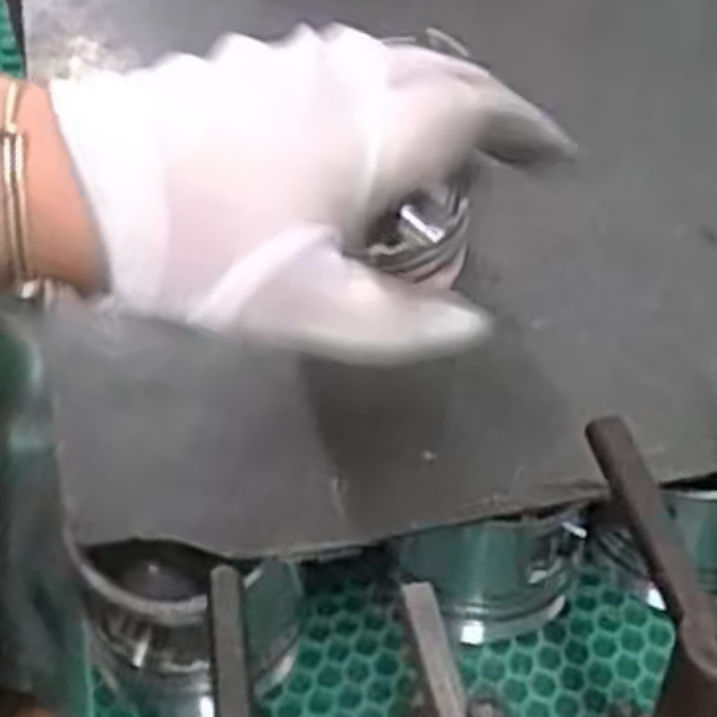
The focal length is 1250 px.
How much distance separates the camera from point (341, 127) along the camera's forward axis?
33.2cm

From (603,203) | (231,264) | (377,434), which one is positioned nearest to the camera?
(231,264)

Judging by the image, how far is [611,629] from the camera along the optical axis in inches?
21.94

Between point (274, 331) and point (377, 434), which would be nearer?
point (274, 331)

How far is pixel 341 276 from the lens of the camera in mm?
339

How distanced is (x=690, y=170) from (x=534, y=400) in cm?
21.8

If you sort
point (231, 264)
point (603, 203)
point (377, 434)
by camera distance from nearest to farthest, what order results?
1. point (231, 264)
2. point (377, 434)
3. point (603, 203)

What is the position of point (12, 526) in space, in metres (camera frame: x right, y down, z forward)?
(-0.140, 0.068, 0.514)

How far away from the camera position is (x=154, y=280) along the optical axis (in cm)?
32.7

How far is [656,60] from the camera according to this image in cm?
74.9

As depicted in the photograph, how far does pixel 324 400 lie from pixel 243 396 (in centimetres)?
3.3

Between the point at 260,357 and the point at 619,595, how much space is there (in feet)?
0.672

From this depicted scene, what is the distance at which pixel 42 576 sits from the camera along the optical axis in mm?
516

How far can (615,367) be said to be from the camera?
0.521 m

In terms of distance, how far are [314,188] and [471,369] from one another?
184 mm

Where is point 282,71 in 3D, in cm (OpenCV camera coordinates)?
(-2.2, -8.2, 35.3)

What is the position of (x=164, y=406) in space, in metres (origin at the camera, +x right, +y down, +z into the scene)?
(-0.077, 0.019, 0.502)

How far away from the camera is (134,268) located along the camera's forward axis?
0.324 metres

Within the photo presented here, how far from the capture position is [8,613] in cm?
52.6

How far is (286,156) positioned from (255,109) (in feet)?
0.069

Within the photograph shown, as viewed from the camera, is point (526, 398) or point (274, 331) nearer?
point (274, 331)

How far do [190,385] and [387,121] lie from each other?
0.190m

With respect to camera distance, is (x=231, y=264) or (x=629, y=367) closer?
(x=231, y=264)
